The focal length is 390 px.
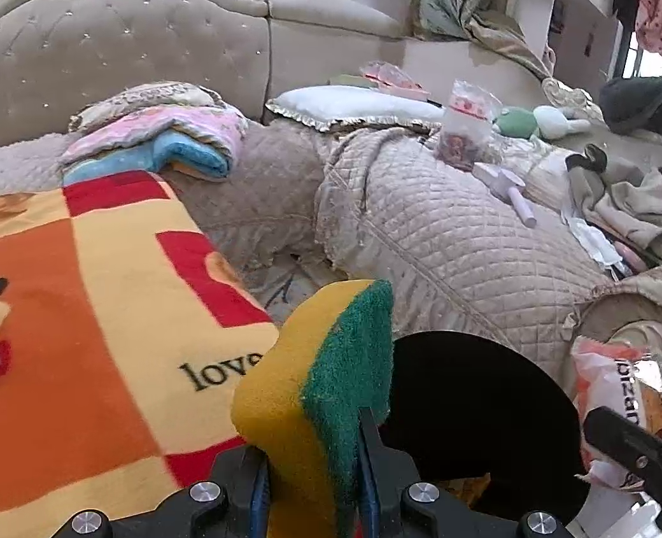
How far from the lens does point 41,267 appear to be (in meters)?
0.30

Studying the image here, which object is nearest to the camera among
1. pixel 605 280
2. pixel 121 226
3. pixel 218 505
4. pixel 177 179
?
pixel 218 505

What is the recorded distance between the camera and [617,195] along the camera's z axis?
0.87 metres

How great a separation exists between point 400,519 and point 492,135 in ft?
4.16

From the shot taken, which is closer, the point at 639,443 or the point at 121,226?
the point at 639,443

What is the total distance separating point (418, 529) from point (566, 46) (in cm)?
344.0

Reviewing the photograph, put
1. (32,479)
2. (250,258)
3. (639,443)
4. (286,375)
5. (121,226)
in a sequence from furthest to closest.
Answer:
(250,258)
(121,226)
(32,479)
(639,443)
(286,375)

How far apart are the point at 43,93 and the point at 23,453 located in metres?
1.48

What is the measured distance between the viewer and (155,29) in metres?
1.18

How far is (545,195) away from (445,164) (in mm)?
309

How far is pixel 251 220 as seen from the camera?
1.12 meters

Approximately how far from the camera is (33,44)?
3.079 feet

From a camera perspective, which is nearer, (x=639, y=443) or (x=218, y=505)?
(x=218, y=505)

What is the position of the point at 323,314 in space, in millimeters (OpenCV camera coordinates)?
(-2, 13, 112)

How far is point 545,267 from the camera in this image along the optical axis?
0.69 metres

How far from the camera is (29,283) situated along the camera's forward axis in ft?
0.89

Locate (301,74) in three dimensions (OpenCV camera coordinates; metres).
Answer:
(-0.124, -0.899, 1.641)

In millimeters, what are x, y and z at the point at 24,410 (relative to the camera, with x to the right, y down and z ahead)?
(-186, 79, 172)

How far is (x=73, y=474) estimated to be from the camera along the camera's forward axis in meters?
0.15

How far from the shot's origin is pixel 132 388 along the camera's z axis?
205mm

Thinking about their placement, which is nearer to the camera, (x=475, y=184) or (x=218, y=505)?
(x=218, y=505)

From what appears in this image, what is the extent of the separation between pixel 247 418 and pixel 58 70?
5.144 feet

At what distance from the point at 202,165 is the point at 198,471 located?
2.883 feet
